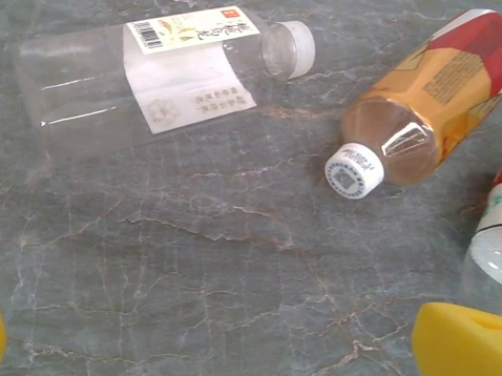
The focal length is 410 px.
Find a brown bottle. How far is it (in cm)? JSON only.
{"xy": [400, 129], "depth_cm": 24.1}
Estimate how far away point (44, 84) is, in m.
0.222
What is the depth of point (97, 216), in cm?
24.0
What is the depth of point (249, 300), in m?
0.230
